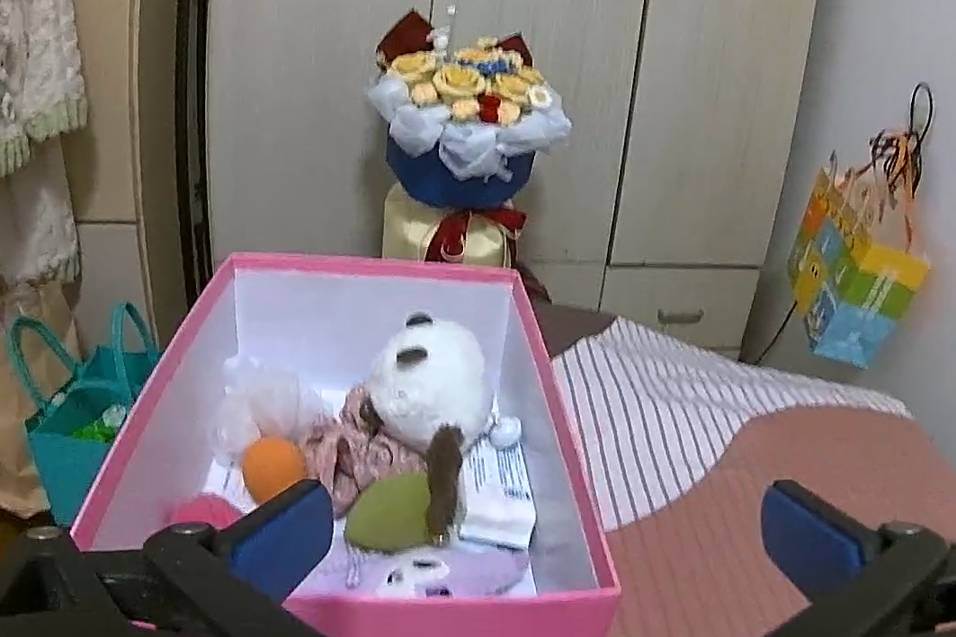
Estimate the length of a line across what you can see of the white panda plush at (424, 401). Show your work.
Physical span ~ 7.2 cm
Edge pixels: (396, 437), (476, 338)
Span in the image = sqrt((476 - 396)**2 + (437 - 338)**2) = 127 px
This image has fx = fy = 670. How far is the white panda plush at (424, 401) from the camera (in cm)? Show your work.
Distance from the camera = focal length * physical span / span in the image = 670 * 7.2 / 127 = 38.0 cm
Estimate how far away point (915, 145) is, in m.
0.869
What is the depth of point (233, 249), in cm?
104.3
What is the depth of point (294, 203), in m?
1.037
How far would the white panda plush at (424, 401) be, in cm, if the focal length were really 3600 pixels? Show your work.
Distance from the camera = focal length * physical span / span in the image = 3600 * 7.2 / 127 = 204.1 cm
